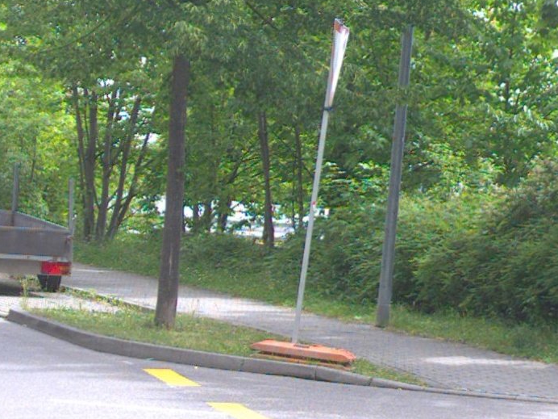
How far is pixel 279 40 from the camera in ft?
86.1

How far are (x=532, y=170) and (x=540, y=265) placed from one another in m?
7.00

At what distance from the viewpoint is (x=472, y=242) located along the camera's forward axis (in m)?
30.9

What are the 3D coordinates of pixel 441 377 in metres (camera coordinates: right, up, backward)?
(1.36, -1.40, -23.20)

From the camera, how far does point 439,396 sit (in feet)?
72.6

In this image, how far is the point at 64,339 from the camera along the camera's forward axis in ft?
86.7

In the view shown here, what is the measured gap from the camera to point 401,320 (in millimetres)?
29594

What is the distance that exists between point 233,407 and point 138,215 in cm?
2659

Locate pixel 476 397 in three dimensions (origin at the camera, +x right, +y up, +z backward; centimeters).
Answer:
(159, -151, -2227)

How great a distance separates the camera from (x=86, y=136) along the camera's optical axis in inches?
1899

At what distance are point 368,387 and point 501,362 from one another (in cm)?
282

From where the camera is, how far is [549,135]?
34393mm

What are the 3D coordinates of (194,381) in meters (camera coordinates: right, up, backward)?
(-0.67, -1.37, -22.18)

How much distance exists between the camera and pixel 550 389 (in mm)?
23083

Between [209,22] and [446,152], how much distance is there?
10683 millimetres

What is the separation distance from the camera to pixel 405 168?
32.8m

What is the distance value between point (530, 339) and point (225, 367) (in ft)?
14.2
